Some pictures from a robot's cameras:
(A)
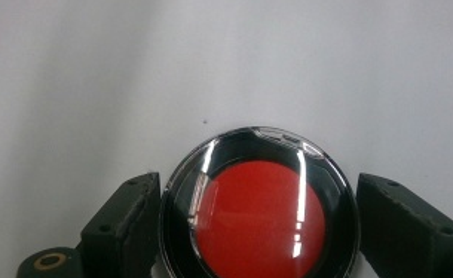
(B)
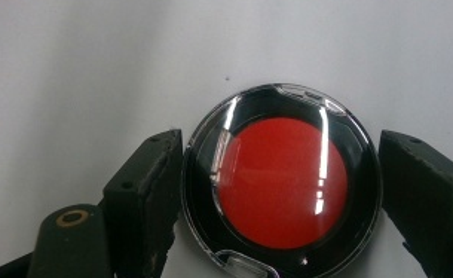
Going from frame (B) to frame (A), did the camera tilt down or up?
Up.
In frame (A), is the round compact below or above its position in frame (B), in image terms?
Below.
